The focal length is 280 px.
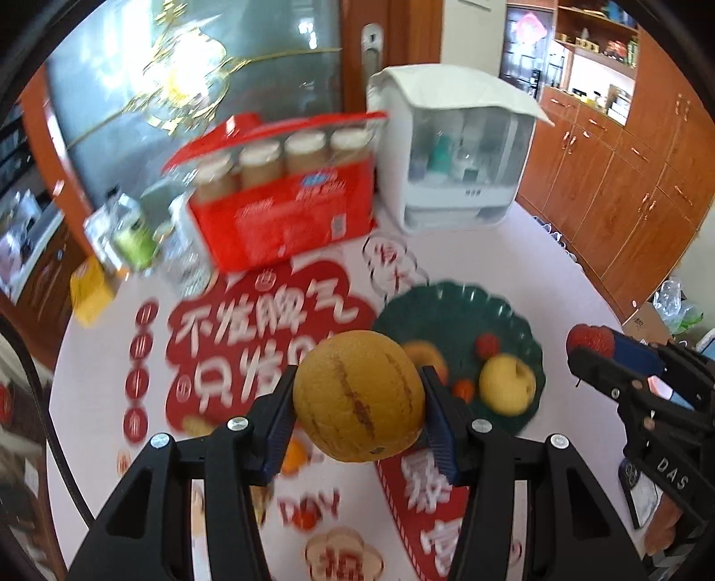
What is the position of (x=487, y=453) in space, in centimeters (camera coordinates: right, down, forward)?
(3.7, 4.2, 6.2)

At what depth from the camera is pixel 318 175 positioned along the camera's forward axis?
13.75 inches

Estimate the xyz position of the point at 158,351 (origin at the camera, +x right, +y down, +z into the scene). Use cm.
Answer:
(-30.9, 7.6, 34.4)

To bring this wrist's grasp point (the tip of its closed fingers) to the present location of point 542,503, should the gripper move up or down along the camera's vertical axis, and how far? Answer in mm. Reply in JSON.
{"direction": "down", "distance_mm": 20}

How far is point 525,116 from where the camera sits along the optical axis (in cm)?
30.9

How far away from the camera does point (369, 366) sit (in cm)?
8.5

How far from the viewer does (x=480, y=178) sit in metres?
0.40

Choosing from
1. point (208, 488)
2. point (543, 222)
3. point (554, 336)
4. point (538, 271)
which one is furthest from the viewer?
point (543, 222)

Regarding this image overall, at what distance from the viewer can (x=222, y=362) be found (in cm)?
33.9

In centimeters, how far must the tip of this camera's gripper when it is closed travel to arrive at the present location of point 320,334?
24.1

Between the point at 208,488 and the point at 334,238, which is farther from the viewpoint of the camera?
the point at 334,238

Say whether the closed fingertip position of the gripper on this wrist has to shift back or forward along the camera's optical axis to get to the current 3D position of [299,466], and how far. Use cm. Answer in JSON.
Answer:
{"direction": "forward", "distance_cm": 11.8}

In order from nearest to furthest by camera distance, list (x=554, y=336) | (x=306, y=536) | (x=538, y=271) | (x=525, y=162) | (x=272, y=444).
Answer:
(x=272, y=444)
(x=306, y=536)
(x=554, y=336)
(x=525, y=162)
(x=538, y=271)

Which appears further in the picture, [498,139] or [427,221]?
[427,221]

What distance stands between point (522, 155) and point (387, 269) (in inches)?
12.96

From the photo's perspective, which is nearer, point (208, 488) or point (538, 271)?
point (208, 488)

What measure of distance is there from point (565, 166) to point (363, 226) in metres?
1.81

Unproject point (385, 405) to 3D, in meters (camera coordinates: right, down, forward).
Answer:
(0.009, 0.032, 0.081)

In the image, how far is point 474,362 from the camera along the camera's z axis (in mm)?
325

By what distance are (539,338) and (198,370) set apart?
502 millimetres

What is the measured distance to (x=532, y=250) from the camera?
1.538ft

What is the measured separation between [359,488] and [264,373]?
0.598 ft

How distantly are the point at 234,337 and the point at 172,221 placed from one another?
0.29 m

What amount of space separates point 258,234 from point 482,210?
1.358ft

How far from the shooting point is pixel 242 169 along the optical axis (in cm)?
31.3

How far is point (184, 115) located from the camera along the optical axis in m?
0.34

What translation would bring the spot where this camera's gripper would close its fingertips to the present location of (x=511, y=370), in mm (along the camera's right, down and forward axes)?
(172, 40, 132)
